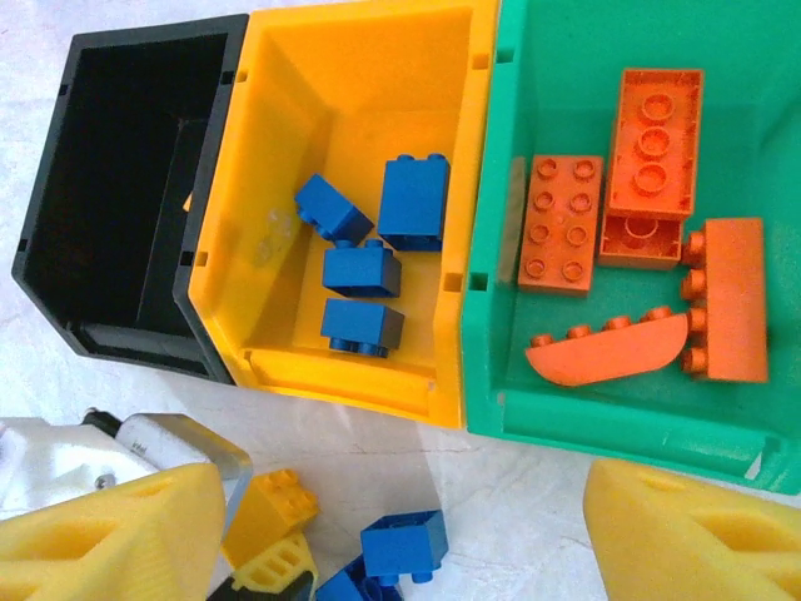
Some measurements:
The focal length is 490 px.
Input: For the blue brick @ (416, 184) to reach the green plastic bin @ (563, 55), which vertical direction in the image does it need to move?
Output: Up
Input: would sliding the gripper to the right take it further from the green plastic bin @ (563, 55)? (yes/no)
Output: No
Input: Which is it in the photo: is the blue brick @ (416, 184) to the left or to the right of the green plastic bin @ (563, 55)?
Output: Left
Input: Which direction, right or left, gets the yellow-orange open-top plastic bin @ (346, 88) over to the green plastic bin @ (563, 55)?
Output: Right
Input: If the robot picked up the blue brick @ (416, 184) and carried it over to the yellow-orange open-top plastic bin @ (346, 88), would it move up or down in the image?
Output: Up
